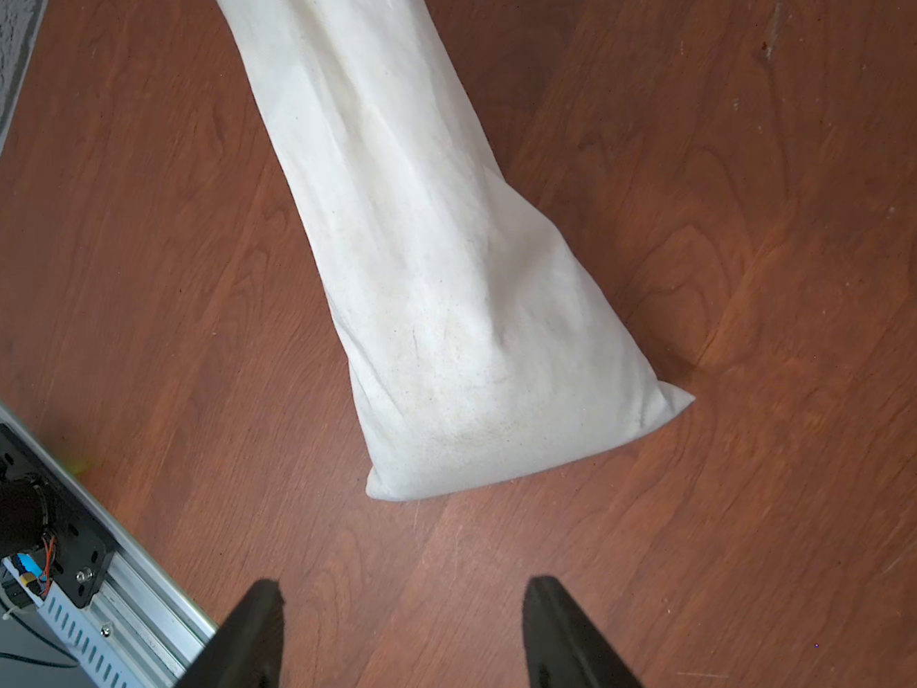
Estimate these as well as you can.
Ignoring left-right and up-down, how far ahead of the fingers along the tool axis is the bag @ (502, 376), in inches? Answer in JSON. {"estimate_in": 4.1}
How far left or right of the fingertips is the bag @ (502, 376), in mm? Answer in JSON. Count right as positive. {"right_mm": 38}
